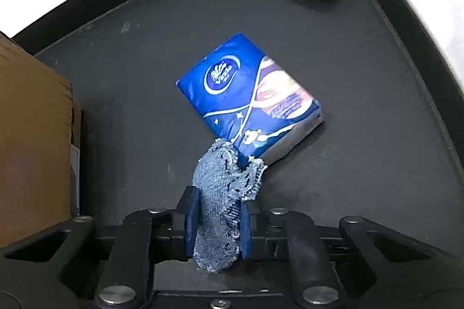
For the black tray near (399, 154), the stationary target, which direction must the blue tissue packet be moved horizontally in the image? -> right
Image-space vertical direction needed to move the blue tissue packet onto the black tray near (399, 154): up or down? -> down
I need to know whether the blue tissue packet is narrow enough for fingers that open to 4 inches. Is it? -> yes
